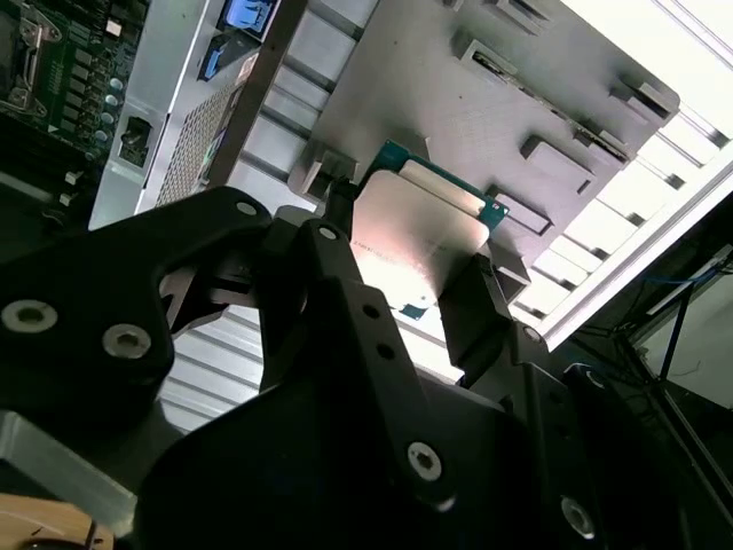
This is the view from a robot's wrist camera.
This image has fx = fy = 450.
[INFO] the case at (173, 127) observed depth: 18.3 cm
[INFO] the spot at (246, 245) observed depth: 10.5 cm
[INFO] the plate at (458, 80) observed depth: 31.2 cm
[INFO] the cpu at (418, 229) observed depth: 14.8 cm
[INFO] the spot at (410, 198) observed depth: 14.4 cm
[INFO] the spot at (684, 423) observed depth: 112.2 cm
